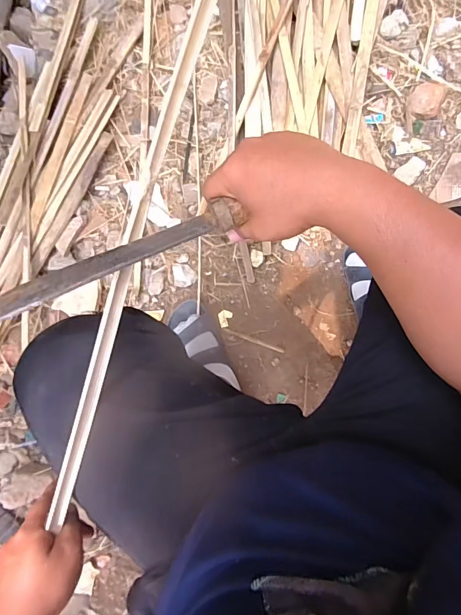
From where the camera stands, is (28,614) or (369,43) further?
(369,43)

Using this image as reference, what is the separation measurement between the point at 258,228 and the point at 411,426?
252 millimetres

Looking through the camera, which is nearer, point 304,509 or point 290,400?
point 304,509

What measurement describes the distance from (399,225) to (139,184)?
71.0 cm

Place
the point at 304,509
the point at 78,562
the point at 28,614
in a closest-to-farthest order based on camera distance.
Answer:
the point at 304,509 → the point at 28,614 → the point at 78,562

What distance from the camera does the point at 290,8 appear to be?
0.719 m

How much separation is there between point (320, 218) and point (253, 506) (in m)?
0.269

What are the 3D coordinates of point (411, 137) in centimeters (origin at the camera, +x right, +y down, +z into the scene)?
(37.1, -34.9, 71.7)

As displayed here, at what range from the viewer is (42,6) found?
0.910 metres

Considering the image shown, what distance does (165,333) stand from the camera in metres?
0.496

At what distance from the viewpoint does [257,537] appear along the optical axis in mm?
333

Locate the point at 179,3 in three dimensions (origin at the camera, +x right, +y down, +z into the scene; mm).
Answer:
(-105, -672, 826)

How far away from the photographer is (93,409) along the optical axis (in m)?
0.417

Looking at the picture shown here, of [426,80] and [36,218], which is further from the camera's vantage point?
[36,218]

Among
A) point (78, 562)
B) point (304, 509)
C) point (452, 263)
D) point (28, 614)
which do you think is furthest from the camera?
point (78, 562)

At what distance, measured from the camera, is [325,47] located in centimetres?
71.5

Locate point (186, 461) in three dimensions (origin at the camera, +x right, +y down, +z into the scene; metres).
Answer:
(-0.042, 0.164, 0.437)

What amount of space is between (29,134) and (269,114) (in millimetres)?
502

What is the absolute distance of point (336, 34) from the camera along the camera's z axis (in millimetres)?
708

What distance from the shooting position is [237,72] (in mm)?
776

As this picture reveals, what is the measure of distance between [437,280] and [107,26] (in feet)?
3.137

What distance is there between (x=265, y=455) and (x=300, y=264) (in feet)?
1.489

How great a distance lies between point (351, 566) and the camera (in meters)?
0.284
